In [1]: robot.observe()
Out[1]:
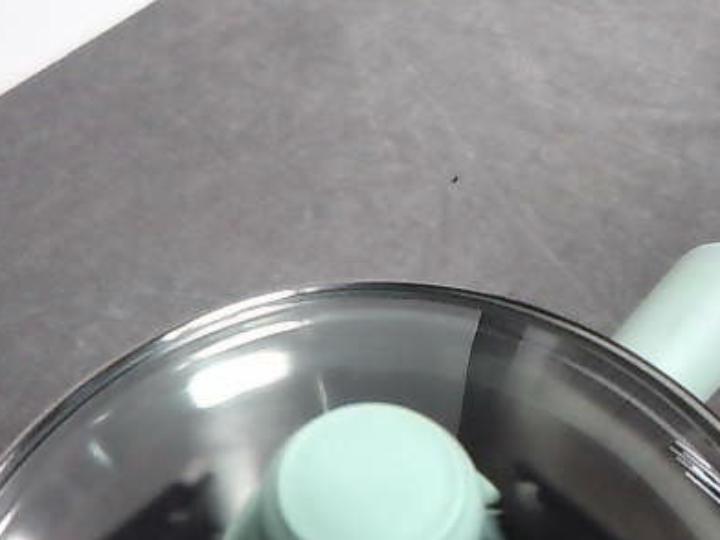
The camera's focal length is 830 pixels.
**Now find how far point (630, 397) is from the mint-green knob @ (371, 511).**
around 8.2 centimeters

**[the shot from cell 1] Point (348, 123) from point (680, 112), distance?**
around 19.6 centimeters

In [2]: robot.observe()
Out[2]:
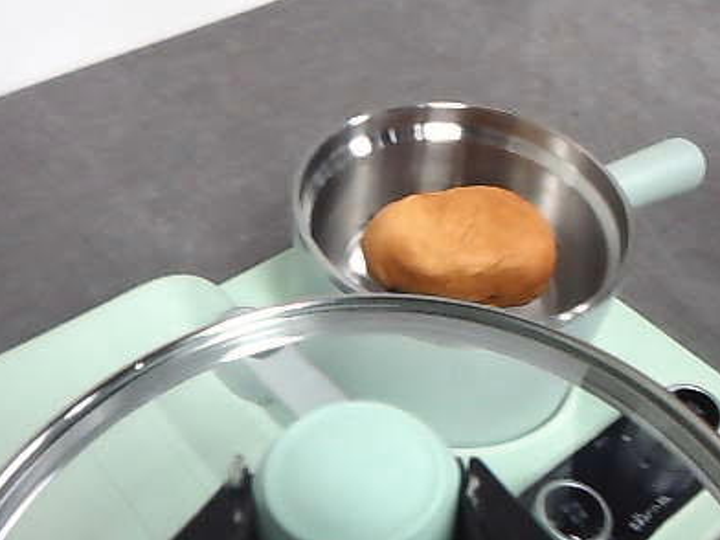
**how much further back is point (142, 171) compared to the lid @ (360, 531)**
around 49.4 centimeters

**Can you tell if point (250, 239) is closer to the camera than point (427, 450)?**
no

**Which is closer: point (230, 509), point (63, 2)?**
point (230, 509)

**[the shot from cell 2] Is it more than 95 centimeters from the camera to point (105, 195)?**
no

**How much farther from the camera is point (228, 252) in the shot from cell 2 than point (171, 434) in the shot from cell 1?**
37.5 centimeters

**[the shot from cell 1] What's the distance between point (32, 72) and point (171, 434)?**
around 44.0 centimeters

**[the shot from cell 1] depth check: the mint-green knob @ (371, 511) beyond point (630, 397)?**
no

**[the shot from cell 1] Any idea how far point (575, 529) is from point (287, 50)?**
around 50.2 centimeters

